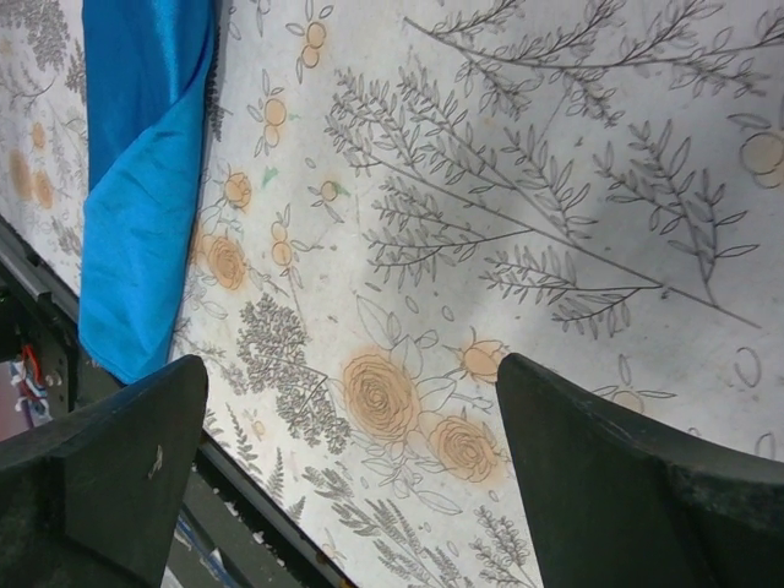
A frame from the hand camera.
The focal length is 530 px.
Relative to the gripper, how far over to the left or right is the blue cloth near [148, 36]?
90 mm left

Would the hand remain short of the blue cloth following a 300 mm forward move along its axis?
no

